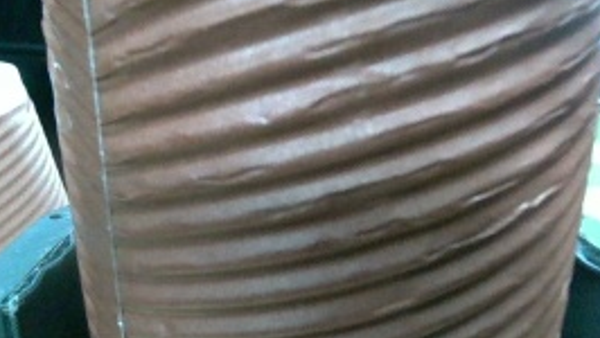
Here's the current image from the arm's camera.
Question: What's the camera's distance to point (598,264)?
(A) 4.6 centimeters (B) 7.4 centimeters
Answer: B

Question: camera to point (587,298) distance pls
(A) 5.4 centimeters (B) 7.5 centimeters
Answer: B

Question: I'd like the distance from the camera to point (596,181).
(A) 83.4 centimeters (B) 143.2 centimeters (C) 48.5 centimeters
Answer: B

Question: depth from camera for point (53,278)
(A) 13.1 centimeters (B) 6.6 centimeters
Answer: B

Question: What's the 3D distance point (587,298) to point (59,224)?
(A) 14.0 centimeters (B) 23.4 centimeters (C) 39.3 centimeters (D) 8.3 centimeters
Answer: D

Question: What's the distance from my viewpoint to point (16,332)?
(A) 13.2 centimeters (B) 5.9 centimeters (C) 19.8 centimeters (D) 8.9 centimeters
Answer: B

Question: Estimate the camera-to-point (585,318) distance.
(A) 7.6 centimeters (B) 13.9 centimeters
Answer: A

